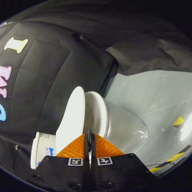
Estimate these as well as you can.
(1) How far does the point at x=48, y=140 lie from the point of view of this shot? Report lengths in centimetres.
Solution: It's 45.0 cm away.
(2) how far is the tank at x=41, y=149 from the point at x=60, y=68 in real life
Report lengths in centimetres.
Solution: My estimate is 72.0 cm.
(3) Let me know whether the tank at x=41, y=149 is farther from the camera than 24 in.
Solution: no
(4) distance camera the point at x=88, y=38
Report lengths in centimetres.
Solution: Its depth is about 65.0 cm.
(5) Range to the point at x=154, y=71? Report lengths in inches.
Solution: It's 21.2 in away.
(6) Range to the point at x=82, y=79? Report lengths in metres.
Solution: Around 0.783 m.
